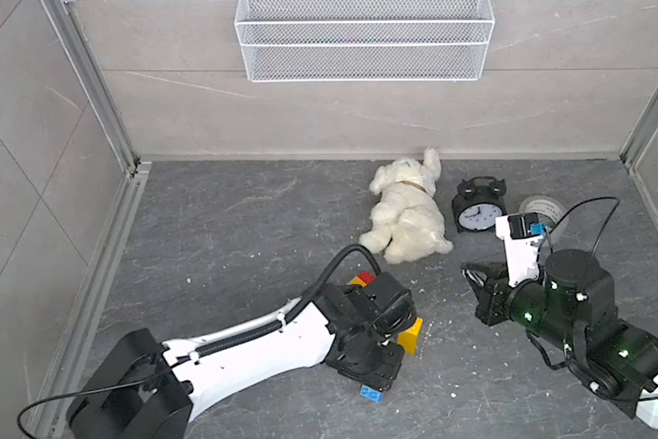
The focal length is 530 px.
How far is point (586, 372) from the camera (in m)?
0.564
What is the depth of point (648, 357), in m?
0.552
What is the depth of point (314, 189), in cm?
118.2
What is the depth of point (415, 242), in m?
0.994
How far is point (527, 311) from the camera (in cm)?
65.0
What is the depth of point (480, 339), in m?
0.946
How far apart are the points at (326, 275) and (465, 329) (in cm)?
42.9
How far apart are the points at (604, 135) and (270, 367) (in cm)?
102.7
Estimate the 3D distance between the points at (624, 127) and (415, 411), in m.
0.817
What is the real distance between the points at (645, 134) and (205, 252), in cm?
101.0
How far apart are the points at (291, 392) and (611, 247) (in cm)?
70.3
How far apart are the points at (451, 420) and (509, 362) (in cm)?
15.2
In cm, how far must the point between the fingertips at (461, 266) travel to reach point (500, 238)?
9.8
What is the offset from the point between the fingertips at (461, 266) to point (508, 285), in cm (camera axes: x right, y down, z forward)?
4.1, 1.4, -9.5
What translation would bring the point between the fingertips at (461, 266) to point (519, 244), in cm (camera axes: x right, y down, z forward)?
5.4, -3.9, -9.9
